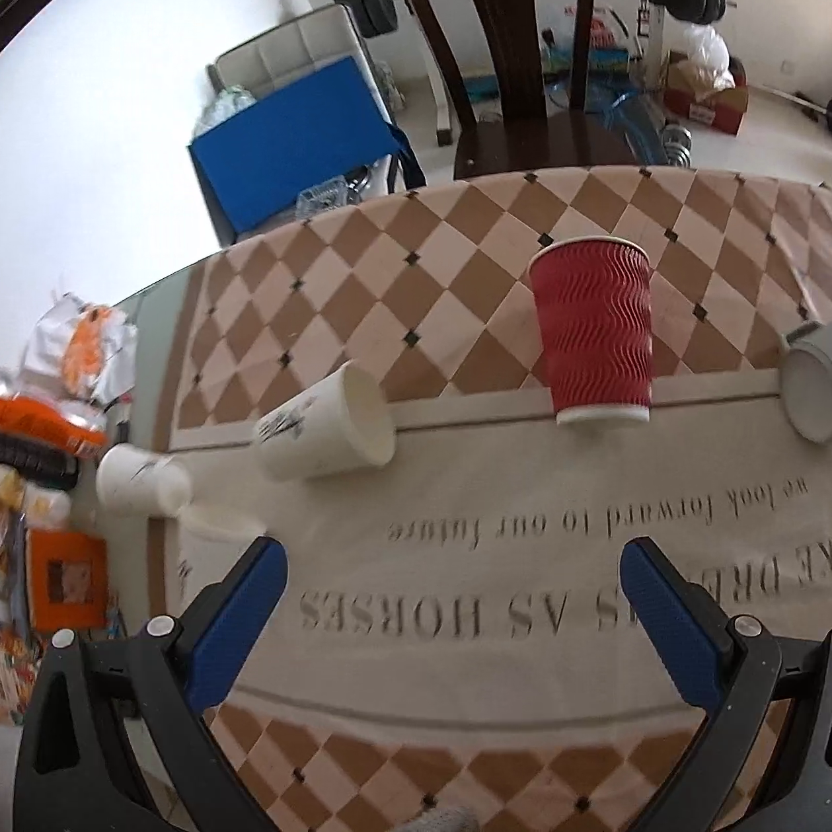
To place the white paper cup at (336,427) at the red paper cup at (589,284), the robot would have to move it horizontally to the right in the image.
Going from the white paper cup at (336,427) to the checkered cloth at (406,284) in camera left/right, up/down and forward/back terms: 1.2 in right, 4.9 in up and 3.8 in forward.
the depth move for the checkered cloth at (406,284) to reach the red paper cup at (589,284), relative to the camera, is closer
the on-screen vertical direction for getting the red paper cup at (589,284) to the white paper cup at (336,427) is down
